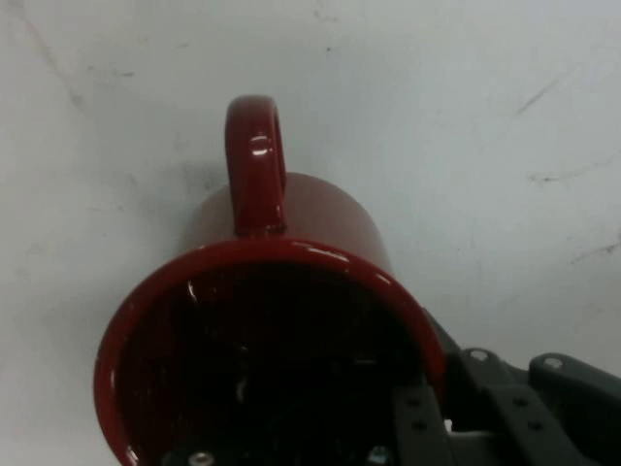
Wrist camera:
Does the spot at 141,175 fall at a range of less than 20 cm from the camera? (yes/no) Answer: no
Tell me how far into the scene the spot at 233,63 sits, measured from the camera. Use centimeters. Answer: 26.0 cm
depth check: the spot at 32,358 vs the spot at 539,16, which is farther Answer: the spot at 32,358
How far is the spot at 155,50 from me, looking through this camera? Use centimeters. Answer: 25.9 cm
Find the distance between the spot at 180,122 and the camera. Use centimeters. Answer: 26.8 cm
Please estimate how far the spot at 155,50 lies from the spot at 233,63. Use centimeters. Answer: 3.4 cm
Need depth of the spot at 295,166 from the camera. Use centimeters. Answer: 27.3 cm
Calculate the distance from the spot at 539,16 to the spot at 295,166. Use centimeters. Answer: 12.2 cm
